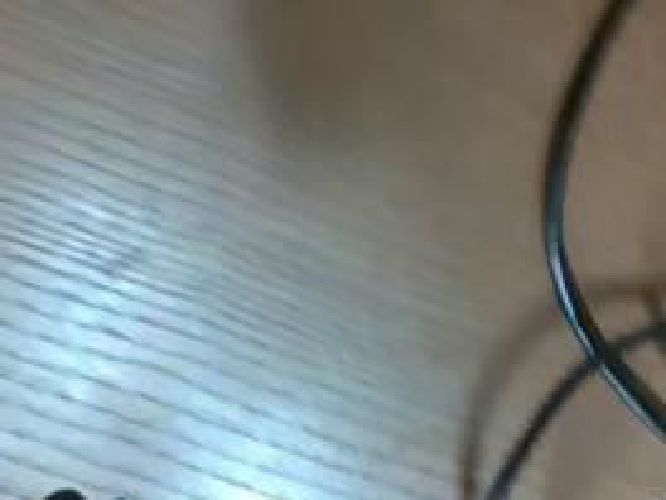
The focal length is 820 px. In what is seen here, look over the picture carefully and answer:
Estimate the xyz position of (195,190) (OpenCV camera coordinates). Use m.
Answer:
(-0.033, -0.014, 0.201)

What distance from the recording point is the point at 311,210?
0.204 m

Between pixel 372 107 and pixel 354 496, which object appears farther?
pixel 354 496

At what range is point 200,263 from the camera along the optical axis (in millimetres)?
206

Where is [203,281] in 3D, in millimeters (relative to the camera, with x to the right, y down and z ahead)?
(-32, 8, 207)

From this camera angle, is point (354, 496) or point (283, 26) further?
point (354, 496)

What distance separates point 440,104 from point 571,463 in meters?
0.107

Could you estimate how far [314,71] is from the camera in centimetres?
19.5

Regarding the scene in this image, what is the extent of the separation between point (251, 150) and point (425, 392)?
0.078 meters

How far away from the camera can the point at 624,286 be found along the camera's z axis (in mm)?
214

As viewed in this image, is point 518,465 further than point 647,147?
Yes

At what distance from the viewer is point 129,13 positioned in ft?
0.623

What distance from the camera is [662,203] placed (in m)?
0.208

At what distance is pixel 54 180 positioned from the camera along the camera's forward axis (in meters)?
0.199

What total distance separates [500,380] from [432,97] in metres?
0.078

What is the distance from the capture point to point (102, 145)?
197mm

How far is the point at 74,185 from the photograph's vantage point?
0.199 m

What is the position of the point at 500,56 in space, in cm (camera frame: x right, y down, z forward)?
(4.1, -4.7, 19.7)

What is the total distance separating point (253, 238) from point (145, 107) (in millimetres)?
40

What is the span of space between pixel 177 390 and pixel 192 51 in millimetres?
85
